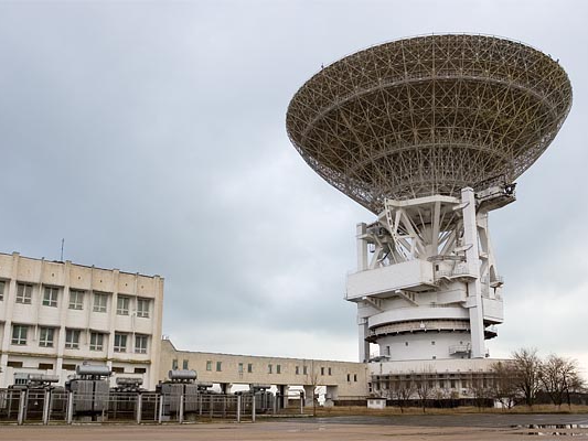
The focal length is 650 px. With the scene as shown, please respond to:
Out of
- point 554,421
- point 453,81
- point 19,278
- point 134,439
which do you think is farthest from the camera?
point 453,81

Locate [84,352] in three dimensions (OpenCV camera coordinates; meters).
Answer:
(-19.51, 12.27, 60.42)

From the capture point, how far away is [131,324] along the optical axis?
63215 mm

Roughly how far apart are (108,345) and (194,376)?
1597cm

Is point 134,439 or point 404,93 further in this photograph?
point 404,93

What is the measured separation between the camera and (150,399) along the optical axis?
1761 inches

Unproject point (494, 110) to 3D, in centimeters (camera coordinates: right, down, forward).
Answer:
(2459, -1345, 7973)

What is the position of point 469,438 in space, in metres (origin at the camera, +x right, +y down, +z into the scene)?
(5.62, 6.98, 20.84)

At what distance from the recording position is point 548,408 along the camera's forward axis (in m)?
69.1

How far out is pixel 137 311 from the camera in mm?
63935

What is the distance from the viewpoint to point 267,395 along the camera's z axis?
58.7m

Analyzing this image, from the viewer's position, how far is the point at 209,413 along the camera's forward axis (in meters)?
48.1

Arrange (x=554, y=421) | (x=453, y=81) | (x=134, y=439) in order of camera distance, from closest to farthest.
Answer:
(x=134, y=439)
(x=554, y=421)
(x=453, y=81)

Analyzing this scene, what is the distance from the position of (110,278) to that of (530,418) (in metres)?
39.1

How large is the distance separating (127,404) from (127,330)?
18.1 meters

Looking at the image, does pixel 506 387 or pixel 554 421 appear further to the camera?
pixel 506 387

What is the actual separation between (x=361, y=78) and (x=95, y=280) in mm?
39144

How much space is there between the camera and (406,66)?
75.9m

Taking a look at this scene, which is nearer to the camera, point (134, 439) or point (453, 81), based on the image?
point (134, 439)

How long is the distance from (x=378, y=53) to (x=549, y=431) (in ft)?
190

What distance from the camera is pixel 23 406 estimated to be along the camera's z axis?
35.7 m

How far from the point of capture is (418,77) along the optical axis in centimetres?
7587

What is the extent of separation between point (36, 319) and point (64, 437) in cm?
4029
